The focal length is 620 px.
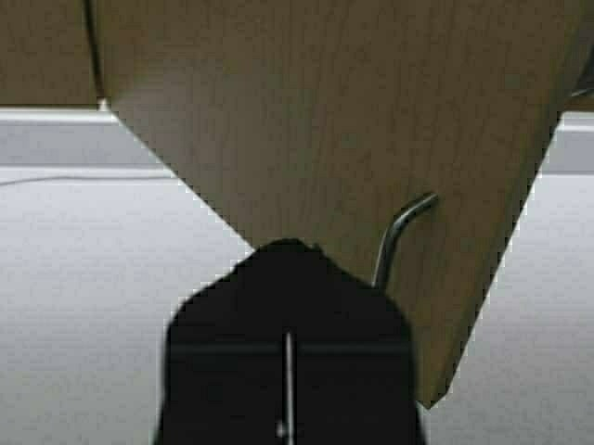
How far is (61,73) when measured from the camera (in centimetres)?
54.1

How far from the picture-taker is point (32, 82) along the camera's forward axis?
1.786ft

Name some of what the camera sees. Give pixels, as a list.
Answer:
- silver bar handle (389,242)

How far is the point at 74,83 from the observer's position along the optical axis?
1.797 ft
